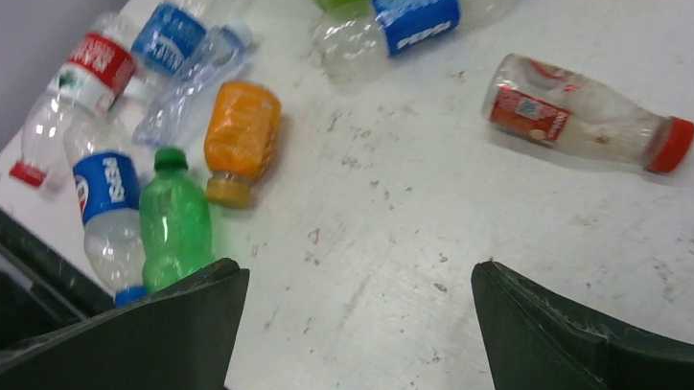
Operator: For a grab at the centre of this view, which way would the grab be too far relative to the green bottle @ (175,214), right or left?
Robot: Right.
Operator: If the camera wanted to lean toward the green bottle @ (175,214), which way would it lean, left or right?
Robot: Left.
